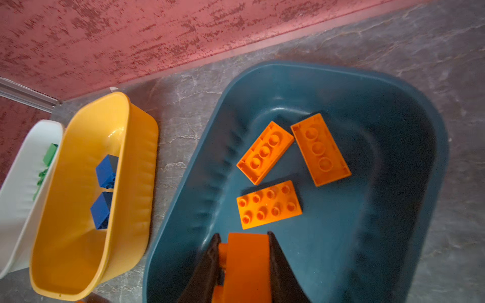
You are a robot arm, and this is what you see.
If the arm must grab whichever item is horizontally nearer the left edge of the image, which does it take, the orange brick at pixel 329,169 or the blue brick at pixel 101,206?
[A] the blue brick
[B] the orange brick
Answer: [A] the blue brick
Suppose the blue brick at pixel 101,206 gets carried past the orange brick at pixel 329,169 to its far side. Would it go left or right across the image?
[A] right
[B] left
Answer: [A] right
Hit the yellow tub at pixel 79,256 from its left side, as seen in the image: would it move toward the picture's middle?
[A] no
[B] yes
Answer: [B] yes
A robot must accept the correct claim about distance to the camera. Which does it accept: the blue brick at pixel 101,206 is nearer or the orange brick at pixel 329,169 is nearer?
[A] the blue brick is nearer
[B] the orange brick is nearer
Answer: [B] the orange brick is nearer
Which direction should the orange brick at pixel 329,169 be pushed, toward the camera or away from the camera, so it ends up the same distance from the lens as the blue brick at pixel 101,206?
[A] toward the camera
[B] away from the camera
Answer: [B] away from the camera
